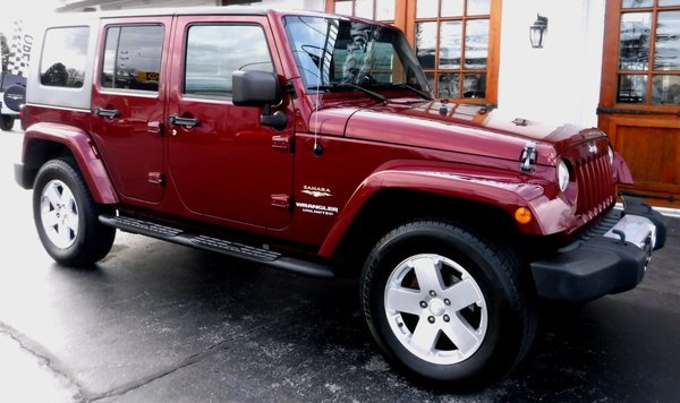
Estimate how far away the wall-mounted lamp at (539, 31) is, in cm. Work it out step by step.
Endpoints: (541, 15), (533, 48)
True span ≈ 37.8 cm
Apparent span = √((541 - 533)² + (48 - 15)²) = 34 px
Focal length ≈ 620 px
Distance from the camera = focal length × true span / apparent span = 620 × 37.8 / 34 = 689.3 cm
